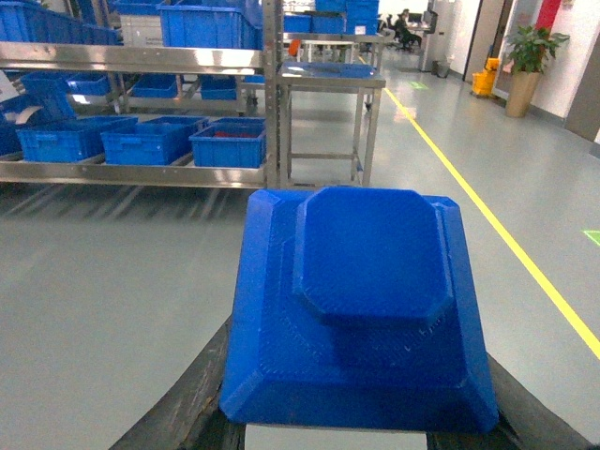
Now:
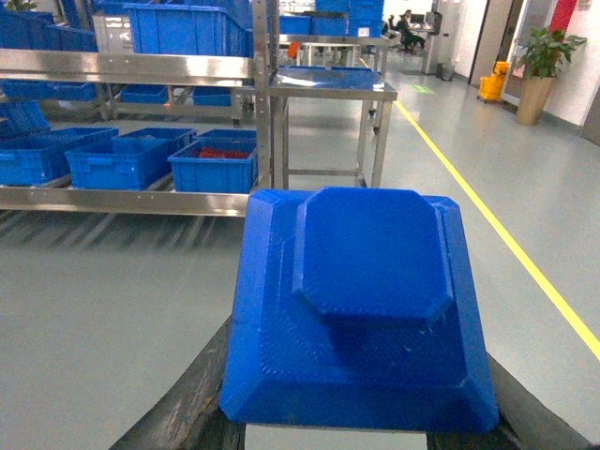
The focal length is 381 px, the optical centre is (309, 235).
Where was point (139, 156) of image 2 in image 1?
[163, 136]
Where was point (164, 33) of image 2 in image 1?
[189, 30]
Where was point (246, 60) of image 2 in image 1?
[257, 52]
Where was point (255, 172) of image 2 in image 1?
[264, 150]
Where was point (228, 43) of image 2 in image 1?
[242, 39]
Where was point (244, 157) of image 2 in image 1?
[254, 136]
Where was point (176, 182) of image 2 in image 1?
[196, 158]
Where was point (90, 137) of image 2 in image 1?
[114, 123]
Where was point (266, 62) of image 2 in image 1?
[274, 55]
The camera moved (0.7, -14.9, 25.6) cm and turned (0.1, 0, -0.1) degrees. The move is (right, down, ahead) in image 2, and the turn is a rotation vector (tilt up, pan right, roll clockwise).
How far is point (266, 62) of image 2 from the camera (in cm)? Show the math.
Same point in image 1: (274, 55)
Lens distortion: small
Corrected for the turn = (274, 55) rotated by (-0.1, 0, 0.1) degrees = (274, 56)
Shift in x = 274 − 266 = 8 px, too small to triangulate
Depth ≈ 143.3 cm
